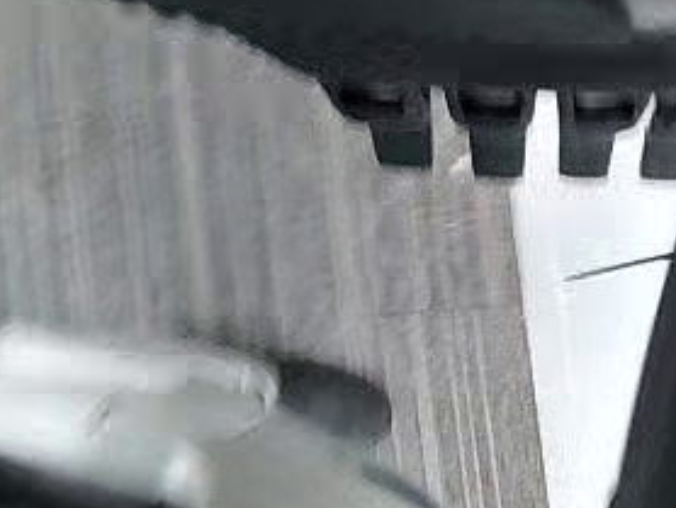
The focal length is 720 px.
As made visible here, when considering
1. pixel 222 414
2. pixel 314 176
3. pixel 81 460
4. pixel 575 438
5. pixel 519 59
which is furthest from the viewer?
pixel 314 176

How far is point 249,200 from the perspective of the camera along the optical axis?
0.653 metres

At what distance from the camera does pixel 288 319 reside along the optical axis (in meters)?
0.644

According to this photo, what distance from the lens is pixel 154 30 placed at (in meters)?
0.665

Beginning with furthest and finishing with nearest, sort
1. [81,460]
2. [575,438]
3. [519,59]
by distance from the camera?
[575,438]
[81,460]
[519,59]

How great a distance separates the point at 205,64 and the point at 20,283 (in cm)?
22.3

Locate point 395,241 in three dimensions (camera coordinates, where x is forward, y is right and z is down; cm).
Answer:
(66.1, 5.1, -1.1)

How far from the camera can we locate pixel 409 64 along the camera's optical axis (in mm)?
74

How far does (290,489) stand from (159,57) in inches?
24.38

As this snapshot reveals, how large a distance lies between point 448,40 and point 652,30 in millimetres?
18

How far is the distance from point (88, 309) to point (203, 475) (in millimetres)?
571

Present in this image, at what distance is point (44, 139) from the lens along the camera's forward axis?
0.645 m

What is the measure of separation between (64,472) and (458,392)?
1.925 feet

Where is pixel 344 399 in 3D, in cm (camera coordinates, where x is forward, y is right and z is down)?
(63.8, 0.6, 12.5)

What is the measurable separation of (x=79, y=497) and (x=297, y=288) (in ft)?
1.837

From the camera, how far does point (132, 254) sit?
63.9 cm

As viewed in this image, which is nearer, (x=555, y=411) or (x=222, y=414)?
(x=222, y=414)

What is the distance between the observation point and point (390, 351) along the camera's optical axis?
64.9cm

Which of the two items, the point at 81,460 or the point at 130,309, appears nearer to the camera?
the point at 81,460

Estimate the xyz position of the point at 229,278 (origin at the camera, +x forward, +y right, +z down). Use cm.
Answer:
(64.3, -8.5, 2.1)

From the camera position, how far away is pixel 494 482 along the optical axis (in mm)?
646

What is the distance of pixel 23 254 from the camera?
63.2 centimetres

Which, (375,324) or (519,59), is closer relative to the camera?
(519,59)
